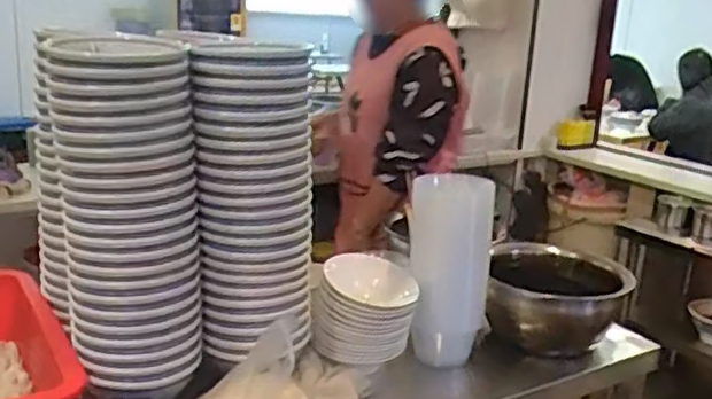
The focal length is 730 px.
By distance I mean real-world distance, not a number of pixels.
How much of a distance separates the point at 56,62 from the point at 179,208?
25.7cm

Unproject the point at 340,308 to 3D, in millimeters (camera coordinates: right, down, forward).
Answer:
(-27, 190, 1269)

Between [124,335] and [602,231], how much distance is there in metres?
2.133

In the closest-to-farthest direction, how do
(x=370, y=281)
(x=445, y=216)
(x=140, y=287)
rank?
1. (x=140, y=287)
2. (x=370, y=281)
3. (x=445, y=216)

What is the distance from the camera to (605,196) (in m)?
2.817

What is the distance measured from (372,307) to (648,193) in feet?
5.986

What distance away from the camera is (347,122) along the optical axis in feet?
6.795

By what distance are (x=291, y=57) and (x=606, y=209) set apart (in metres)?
1.979

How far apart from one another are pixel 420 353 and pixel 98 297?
609mm

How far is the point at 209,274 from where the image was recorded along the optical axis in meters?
1.148

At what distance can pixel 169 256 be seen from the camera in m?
1.041

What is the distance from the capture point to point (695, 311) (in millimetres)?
2344

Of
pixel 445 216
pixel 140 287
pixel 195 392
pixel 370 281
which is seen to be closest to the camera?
pixel 140 287

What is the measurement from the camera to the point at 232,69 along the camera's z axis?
3.433 feet

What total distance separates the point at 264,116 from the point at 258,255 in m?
0.221

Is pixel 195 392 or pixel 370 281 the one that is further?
pixel 370 281

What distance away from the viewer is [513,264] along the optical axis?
1.639 metres

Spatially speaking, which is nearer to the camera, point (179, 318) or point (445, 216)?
point (179, 318)

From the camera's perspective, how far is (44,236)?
117.1 centimetres

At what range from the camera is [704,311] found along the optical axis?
234.7cm

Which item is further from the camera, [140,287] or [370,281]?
[370,281]

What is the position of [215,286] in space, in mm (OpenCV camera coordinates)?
(-222, 137, 1155)

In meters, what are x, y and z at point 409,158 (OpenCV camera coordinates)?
(0.140, -0.107, 1.915)
